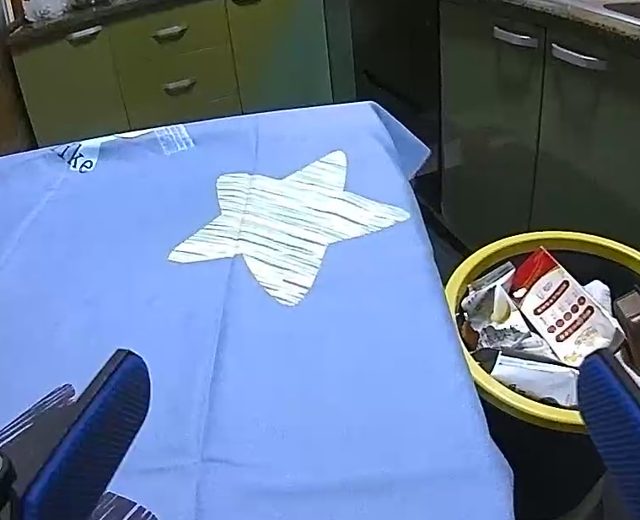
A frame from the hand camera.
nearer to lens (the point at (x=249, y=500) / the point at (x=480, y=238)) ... point at (x=249, y=500)
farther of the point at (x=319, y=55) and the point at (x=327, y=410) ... point at (x=319, y=55)
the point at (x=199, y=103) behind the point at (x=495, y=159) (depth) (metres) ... 0.8
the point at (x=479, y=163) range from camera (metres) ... 1.3
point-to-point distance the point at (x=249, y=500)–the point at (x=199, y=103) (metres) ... 1.9
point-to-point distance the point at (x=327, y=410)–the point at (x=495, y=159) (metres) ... 1.0
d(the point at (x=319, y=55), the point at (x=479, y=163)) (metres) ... 1.1
